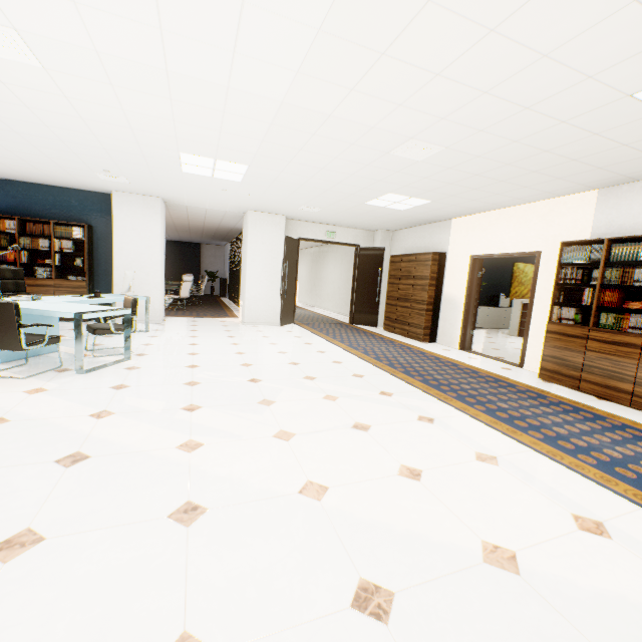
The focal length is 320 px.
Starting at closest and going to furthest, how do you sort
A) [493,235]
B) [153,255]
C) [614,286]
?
1. [614,286]
2. [493,235]
3. [153,255]

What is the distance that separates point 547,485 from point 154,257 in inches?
325

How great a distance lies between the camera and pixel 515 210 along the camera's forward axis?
6125mm

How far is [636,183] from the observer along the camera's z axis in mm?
4438

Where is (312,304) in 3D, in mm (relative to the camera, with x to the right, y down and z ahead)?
(-441, -856, 16594)

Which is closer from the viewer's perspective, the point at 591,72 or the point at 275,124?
the point at 591,72

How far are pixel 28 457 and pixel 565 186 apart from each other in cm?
692

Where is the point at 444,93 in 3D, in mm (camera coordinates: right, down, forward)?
(1064, -1951, 2756)

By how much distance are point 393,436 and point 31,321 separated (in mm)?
4988

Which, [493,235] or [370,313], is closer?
[493,235]

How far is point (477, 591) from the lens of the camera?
1.46 metres

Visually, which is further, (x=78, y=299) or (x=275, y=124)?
(x=78, y=299)

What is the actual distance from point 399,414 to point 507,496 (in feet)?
4.30

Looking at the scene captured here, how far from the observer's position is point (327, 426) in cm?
298

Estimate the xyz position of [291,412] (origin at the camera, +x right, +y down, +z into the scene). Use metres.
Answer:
(-0.30, 0.93, 3.24)

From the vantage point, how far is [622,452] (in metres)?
2.87

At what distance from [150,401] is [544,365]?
5.62 meters

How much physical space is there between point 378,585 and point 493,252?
660 centimetres

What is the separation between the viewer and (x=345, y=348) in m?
6.50

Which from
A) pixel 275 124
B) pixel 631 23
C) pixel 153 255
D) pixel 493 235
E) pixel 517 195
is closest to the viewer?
pixel 631 23

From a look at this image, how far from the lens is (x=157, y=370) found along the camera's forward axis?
4270 mm

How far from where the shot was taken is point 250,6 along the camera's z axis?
2004 mm

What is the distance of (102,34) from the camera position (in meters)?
2.34
